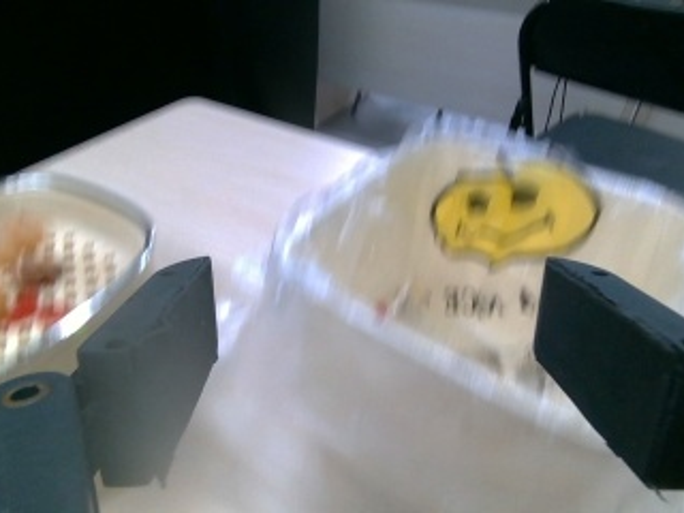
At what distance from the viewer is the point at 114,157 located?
0.581 metres

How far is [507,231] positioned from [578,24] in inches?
28.87

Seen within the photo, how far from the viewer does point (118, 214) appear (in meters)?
0.282

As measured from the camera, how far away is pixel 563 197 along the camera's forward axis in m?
0.267

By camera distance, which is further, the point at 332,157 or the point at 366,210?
the point at 332,157

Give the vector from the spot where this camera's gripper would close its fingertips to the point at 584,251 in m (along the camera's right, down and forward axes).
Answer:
(0.138, -0.010, 0.167)

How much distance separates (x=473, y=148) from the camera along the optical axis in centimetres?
28.9

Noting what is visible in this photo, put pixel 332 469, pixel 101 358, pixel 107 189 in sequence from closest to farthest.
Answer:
1. pixel 101 358
2. pixel 332 469
3. pixel 107 189

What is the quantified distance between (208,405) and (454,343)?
18.2 centimetres

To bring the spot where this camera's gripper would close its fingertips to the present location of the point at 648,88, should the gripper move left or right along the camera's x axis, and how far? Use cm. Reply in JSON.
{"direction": "right", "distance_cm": 52.5}

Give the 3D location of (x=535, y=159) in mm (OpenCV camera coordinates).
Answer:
(112, -56, 270)

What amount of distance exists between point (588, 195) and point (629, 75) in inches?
28.66

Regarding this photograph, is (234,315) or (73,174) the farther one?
(73,174)

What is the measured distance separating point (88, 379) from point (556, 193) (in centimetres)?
26.5

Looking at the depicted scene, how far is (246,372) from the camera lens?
335 millimetres

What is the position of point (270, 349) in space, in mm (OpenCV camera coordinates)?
(-55, 71, 352)

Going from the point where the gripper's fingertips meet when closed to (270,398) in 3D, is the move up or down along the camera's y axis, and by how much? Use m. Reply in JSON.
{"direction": "down", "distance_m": 0.092}

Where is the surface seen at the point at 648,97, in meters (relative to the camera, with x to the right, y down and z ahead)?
(0.537, -0.279, 0.816)

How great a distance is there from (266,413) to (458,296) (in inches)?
6.36

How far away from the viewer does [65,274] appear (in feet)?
0.830

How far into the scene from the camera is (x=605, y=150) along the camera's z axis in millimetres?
1089

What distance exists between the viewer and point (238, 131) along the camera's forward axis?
63.6 centimetres

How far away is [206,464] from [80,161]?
448 mm

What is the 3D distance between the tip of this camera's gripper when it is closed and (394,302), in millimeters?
249

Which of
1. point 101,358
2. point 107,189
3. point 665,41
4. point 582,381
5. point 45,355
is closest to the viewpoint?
point 101,358

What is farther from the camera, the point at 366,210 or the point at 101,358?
the point at 366,210

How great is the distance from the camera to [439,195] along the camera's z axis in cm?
31.2
